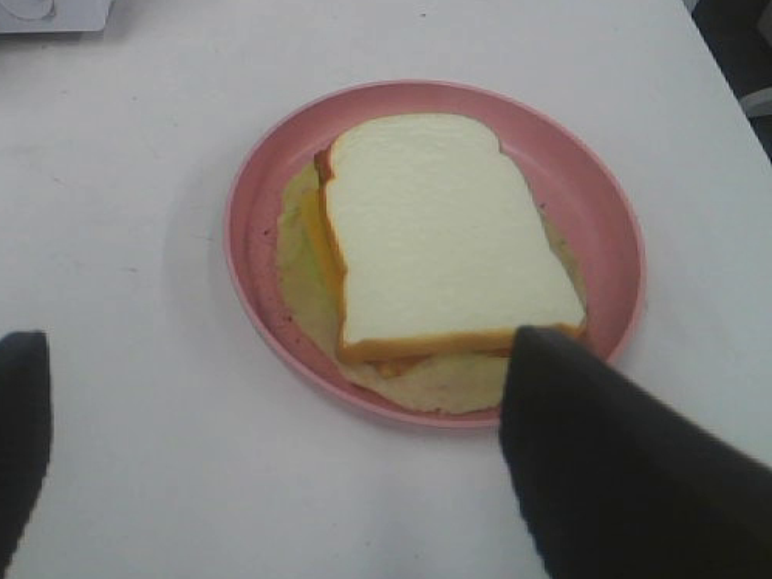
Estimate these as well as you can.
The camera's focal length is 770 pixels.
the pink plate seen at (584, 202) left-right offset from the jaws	6.8 inches to the right
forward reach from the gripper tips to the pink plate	11.2 inches
